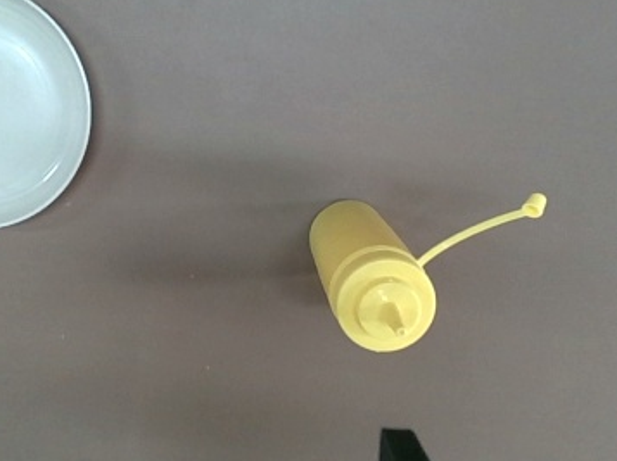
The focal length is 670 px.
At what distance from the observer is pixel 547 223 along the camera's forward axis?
58.9 cm

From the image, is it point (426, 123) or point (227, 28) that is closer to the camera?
point (227, 28)

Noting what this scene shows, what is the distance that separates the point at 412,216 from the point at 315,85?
13.8cm

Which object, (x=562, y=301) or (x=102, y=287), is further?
(x=562, y=301)

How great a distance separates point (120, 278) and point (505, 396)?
0.359 m

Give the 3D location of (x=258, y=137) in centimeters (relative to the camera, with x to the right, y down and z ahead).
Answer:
(-4.2, -7.7, 54.7)

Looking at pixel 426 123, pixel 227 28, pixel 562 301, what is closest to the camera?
pixel 227 28

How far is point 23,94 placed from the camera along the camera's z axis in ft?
1.690

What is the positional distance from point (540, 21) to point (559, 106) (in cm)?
7.0

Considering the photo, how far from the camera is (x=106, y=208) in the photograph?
0.550m

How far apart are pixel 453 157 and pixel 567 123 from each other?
9.6 cm

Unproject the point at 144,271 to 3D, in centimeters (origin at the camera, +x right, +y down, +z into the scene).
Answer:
(-14.2, 3.6, 56.7)

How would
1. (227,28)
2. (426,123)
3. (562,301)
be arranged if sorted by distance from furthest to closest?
(562,301)
(426,123)
(227,28)

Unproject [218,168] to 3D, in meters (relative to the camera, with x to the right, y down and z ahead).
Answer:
(-0.075, -0.052, 0.550)

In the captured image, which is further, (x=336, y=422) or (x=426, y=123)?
(x=336, y=422)

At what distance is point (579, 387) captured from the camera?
2.075ft

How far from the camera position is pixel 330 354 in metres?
0.603

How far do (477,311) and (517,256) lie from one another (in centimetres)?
5.9

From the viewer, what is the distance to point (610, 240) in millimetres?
598

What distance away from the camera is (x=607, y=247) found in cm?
60.0

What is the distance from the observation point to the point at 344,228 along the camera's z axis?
0.497 m

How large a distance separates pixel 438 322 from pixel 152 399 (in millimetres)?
263

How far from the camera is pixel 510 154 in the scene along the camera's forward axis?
570 millimetres
